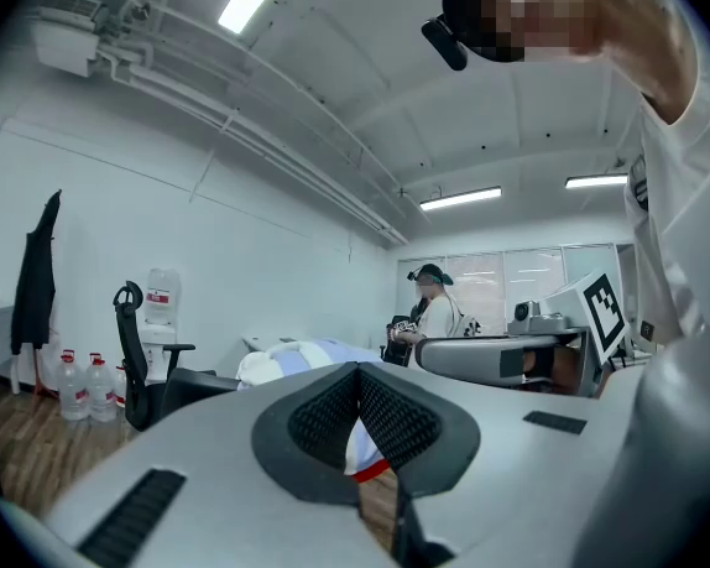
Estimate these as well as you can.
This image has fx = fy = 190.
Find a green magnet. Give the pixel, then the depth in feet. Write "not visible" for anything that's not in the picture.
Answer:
not visible
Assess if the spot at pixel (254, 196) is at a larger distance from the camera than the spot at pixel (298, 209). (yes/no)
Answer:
no
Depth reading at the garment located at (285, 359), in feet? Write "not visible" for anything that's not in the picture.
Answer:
0.5 feet
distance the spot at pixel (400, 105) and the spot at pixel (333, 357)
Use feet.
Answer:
8.4 feet
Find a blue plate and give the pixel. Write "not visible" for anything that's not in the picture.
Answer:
not visible
